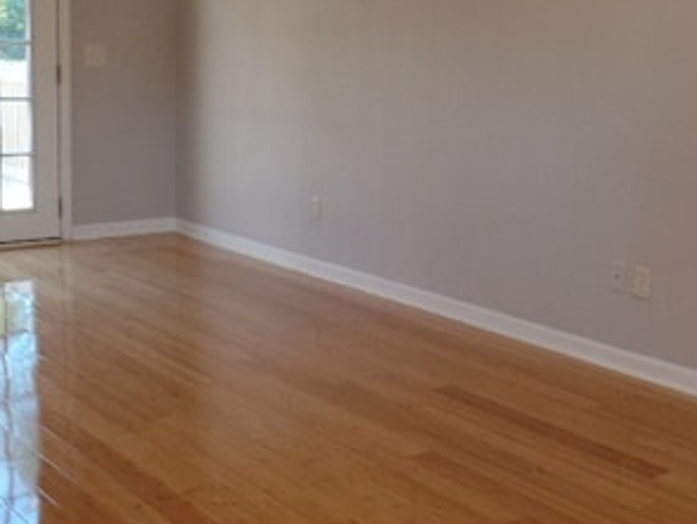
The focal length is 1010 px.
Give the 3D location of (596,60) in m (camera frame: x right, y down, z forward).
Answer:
(0.99, -0.81, 3.97)

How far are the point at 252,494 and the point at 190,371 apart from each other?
1.16 m

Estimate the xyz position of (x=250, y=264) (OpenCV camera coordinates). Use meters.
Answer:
(-0.57, 0.01, 5.99)

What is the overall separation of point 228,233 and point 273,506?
148 inches

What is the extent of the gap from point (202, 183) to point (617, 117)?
11.2ft

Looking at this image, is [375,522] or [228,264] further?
[228,264]

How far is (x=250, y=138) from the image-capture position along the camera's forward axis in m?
6.14

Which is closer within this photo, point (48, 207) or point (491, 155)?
point (491, 155)

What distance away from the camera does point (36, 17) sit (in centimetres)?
622

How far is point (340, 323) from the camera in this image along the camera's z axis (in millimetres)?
4714

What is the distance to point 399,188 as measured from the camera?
16.6 ft

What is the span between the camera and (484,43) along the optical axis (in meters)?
4.46

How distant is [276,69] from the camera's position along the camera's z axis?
5.83 meters

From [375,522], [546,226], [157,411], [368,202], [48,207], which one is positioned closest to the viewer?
[375,522]

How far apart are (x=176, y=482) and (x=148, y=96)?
4224 mm

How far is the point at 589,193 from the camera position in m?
4.08

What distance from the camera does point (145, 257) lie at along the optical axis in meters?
6.13

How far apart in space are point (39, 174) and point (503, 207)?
328 centimetres

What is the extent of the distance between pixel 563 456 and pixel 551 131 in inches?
60.8

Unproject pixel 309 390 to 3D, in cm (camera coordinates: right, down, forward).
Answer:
(-14, 47, 379)

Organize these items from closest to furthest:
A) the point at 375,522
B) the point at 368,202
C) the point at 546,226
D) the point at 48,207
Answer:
1. the point at 375,522
2. the point at 546,226
3. the point at 368,202
4. the point at 48,207

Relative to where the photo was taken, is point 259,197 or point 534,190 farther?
point 259,197

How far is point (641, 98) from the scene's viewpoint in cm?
381
